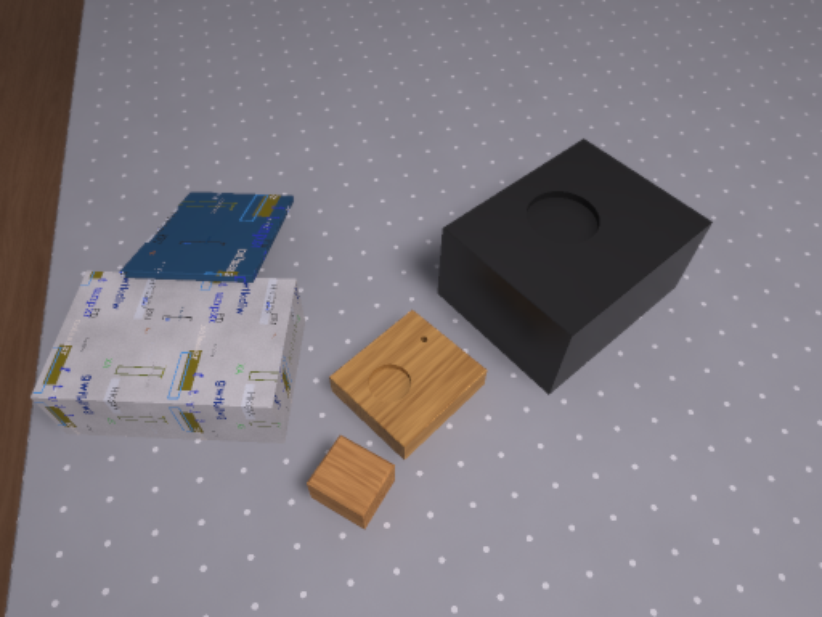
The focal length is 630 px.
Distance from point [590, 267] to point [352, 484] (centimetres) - 17 cm
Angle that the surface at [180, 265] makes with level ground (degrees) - 20 degrees
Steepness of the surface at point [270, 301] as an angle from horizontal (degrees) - 0 degrees
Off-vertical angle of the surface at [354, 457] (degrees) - 90 degrees
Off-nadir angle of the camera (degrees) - 36 degrees
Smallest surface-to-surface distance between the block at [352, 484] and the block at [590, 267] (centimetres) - 10 cm
